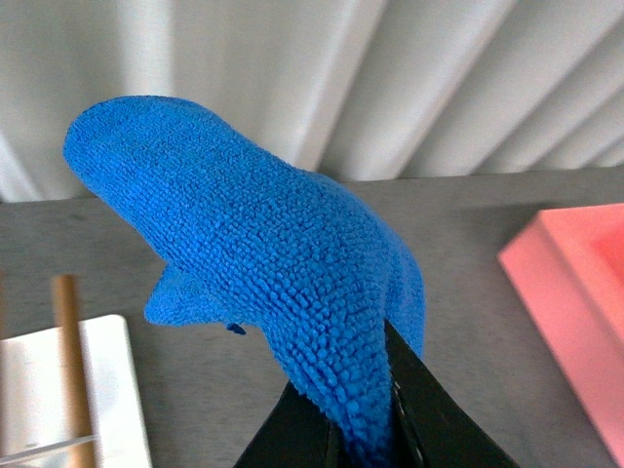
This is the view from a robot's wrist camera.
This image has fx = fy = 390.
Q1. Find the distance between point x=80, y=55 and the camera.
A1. It's roughly 0.349 metres from the lens.

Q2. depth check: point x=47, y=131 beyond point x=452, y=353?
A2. No

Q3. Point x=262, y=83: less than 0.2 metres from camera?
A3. No

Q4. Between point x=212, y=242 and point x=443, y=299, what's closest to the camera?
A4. It looks like point x=212, y=242 is nearer.

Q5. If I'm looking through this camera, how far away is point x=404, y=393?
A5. Estimated at 0.069 metres.

